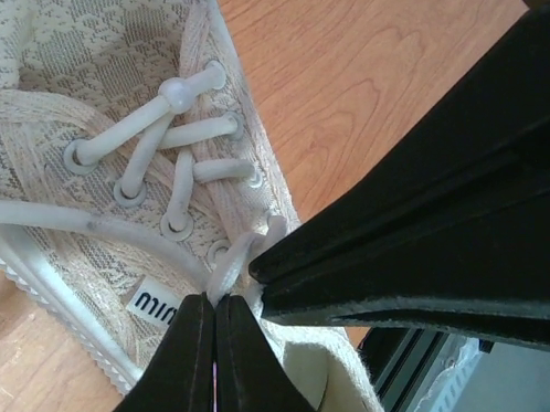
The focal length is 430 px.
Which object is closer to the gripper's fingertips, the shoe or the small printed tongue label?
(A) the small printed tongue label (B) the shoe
A
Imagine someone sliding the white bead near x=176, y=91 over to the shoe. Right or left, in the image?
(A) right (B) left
B
